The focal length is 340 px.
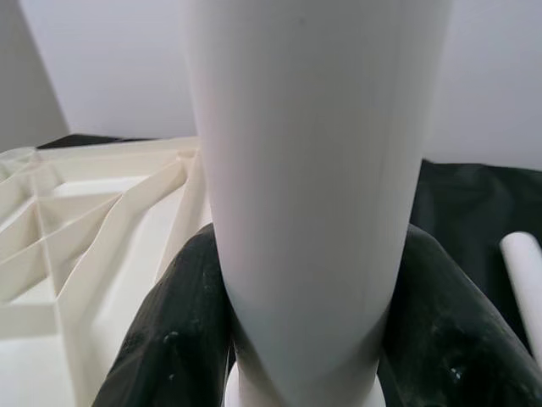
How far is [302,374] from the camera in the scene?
0.064m

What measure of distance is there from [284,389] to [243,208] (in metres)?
0.039

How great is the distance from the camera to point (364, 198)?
53mm

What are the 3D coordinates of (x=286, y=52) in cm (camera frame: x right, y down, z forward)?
(0.2, -2.1, 4.9)

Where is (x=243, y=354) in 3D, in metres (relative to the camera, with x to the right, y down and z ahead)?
(-0.005, 0.031, 0.068)

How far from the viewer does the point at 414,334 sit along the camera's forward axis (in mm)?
60

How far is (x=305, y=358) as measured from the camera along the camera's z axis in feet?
0.204

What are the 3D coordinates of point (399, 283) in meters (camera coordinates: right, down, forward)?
(0.024, 0.016, 0.065)

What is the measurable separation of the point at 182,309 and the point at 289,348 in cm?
2.0

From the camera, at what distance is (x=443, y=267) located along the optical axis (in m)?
0.062

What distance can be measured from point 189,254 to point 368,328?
0.121 feet

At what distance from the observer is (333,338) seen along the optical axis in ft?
0.199

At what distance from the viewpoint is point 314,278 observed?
0.180 feet

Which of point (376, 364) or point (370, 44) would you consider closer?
point (370, 44)

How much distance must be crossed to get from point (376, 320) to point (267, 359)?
0.022 metres

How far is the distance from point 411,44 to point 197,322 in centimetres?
5.3

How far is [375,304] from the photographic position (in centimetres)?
6.1

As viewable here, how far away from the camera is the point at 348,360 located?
6.4 centimetres

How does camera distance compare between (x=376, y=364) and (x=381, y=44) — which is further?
(x=376, y=364)
